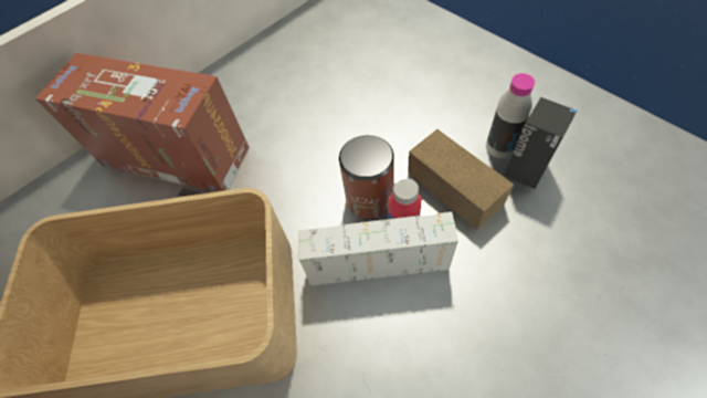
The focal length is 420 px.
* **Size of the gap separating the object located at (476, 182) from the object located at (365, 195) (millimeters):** 37
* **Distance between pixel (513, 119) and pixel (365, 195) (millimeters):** 232
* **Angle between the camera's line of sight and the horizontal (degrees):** 59
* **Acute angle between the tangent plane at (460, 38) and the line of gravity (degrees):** 90
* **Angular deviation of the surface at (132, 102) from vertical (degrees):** 90
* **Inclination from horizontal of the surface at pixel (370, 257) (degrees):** 89
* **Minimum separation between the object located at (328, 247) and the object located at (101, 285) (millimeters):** 23
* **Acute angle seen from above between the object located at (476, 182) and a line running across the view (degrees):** 49
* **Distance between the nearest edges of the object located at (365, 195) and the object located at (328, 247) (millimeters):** 50
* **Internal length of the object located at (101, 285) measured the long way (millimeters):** 286
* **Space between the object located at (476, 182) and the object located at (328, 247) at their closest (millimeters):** 48
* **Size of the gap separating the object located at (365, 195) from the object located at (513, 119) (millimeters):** 166
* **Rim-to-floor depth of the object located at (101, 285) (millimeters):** 120
